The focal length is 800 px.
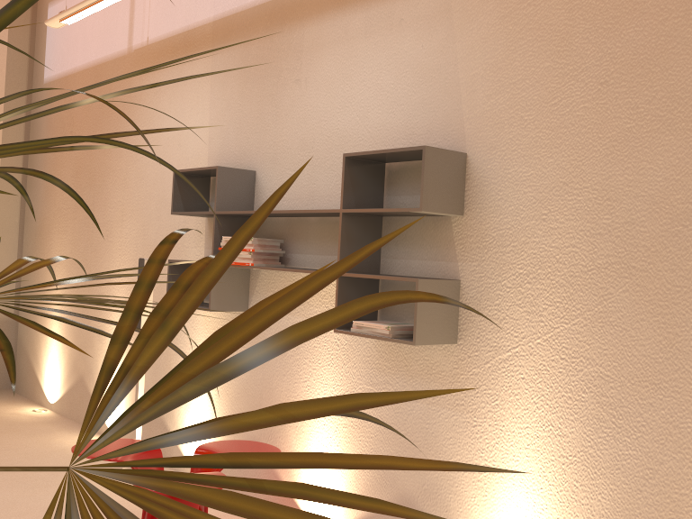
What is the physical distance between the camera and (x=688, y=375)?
261 cm

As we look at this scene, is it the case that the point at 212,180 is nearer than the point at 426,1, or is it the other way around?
the point at 426,1

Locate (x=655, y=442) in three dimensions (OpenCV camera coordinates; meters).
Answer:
(1.02, 0.60, 2.69)

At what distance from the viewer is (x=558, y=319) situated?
2.98 metres

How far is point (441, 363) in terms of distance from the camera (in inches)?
133

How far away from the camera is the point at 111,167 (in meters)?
5.85

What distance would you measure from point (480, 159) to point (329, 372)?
1316 millimetres

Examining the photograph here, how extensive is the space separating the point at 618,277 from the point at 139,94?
3.86 metres

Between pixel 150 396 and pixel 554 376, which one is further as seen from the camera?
pixel 554 376

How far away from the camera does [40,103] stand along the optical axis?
1.09 meters

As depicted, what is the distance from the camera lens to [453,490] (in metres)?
3.32

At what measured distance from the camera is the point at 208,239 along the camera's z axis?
4797 mm

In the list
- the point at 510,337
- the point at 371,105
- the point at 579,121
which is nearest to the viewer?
the point at 579,121

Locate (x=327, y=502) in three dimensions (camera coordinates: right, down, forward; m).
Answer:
(-0.02, 0.31, 1.03)

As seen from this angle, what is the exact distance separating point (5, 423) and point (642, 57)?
5172 mm

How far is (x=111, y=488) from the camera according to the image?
0.97m

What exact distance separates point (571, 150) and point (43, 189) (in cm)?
521

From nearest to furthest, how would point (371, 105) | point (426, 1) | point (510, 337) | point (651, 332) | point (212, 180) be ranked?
point (651, 332) → point (510, 337) → point (426, 1) → point (371, 105) → point (212, 180)

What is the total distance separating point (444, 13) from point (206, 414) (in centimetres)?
267

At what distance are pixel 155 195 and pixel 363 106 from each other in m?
2.06

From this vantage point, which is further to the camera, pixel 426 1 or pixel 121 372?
pixel 426 1

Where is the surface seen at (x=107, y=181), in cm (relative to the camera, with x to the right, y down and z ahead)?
(-179, -58, 589)

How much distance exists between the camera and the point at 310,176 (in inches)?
161
